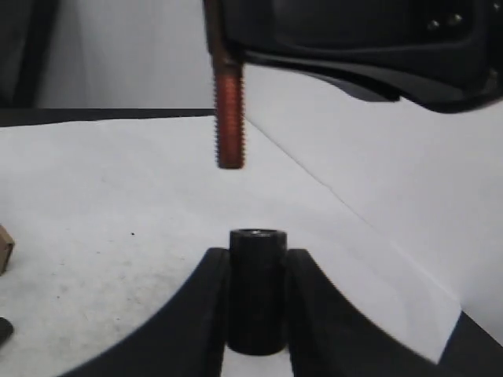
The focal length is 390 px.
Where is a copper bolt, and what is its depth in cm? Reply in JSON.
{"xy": [229, 118], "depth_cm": 11.1}
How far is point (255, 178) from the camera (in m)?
0.72
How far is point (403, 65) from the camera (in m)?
0.11
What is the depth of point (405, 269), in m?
0.71
